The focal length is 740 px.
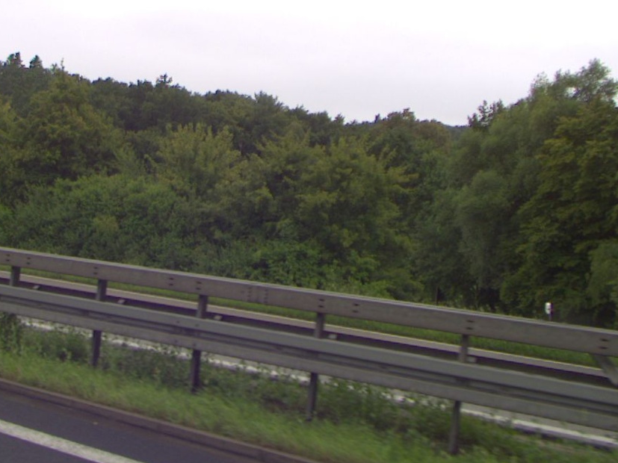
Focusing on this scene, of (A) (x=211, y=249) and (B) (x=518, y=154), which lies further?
(B) (x=518, y=154)

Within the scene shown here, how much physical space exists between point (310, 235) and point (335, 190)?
1.91 m

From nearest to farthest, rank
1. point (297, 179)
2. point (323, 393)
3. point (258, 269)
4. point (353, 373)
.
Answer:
point (353, 373) → point (323, 393) → point (258, 269) → point (297, 179)

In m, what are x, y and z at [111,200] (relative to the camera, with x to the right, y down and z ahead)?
(-7.68, -1.18, 28.04)

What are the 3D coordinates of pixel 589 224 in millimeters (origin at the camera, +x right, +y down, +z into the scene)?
(12671, -248, 37456)

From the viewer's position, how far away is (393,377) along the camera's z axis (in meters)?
6.70

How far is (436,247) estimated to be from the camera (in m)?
53.1

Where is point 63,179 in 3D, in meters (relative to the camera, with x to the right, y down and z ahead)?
(-10.35, -2.15, 30.03)

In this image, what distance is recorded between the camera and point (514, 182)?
43.1 m

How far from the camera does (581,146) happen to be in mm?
38433

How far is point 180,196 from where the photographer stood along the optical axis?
96.2 feet

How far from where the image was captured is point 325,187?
2768 centimetres

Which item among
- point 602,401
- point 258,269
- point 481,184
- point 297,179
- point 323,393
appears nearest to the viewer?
point 602,401

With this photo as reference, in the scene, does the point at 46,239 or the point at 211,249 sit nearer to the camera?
the point at 211,249

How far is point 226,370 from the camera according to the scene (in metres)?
8.25

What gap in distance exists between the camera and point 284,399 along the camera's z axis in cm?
779

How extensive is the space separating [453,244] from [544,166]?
11241 mm

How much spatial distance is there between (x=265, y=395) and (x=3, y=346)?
2.97 meters

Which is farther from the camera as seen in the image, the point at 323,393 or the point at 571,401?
the point at 323,393

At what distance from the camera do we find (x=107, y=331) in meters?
7.70

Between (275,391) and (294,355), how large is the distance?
1.13 meters

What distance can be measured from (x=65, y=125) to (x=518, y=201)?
27968mm

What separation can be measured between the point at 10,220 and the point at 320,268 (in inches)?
540
